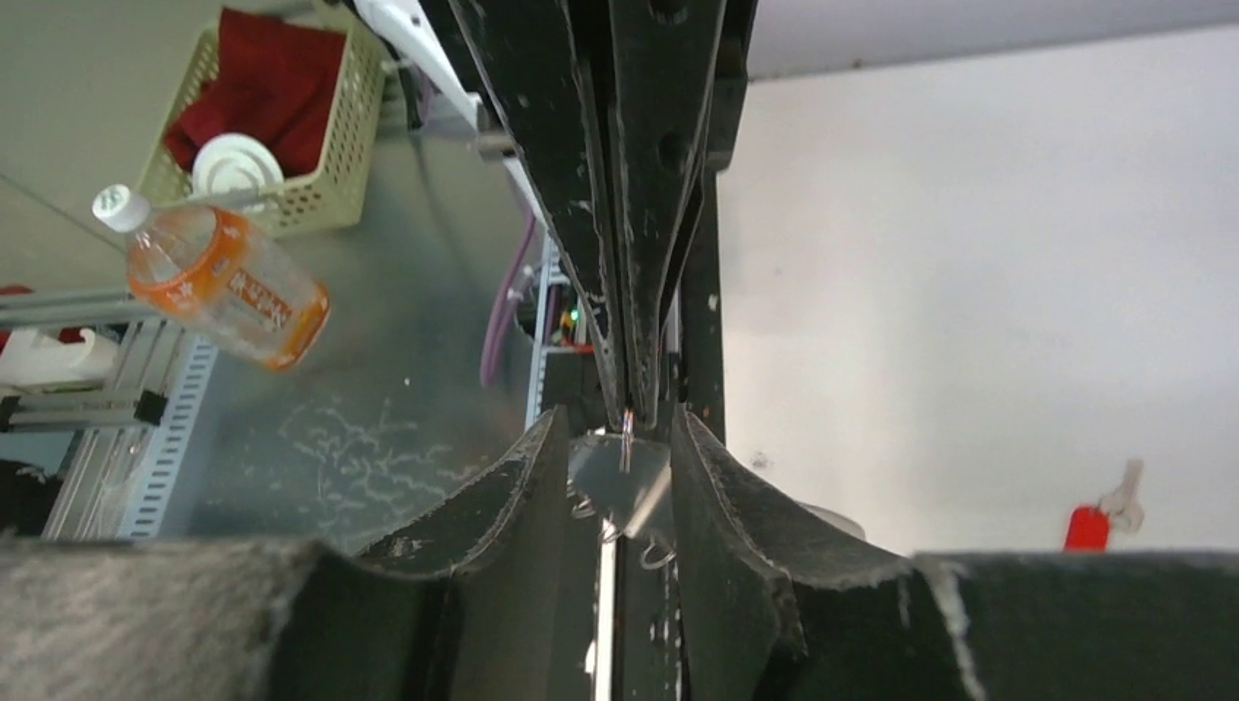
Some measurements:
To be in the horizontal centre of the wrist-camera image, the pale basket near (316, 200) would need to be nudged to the right.
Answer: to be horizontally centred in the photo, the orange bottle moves right.
